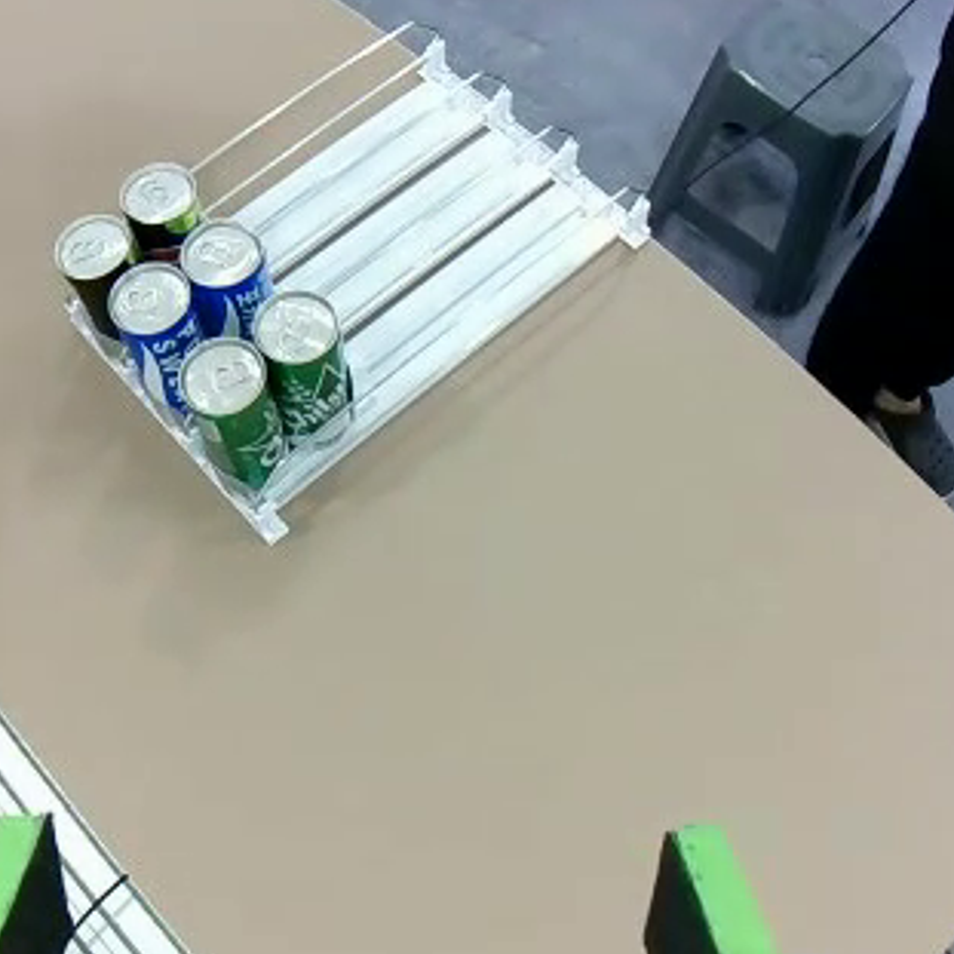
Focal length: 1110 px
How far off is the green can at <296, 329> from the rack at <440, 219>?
0.240 metres
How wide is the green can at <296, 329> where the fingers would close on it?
0.048 metres
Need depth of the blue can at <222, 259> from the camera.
0.667 metres
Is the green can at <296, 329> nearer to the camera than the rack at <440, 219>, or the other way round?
The green can
